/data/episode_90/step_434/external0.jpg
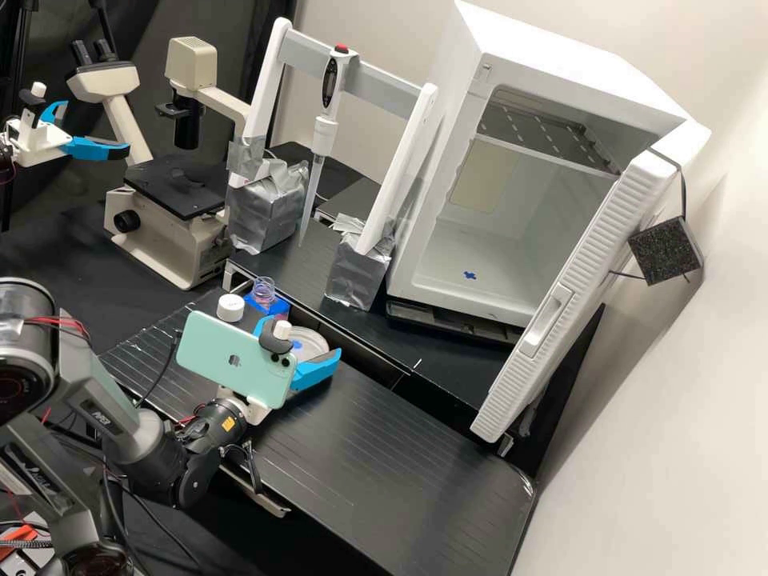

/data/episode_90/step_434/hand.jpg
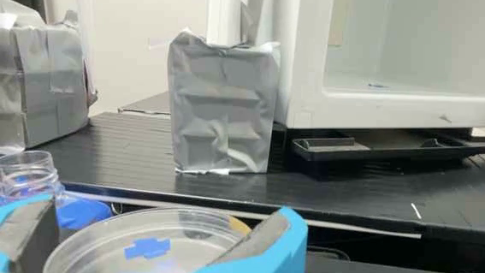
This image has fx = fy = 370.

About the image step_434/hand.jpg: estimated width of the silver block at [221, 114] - 92 mm.
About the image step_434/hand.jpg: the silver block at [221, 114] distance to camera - 334 mm.
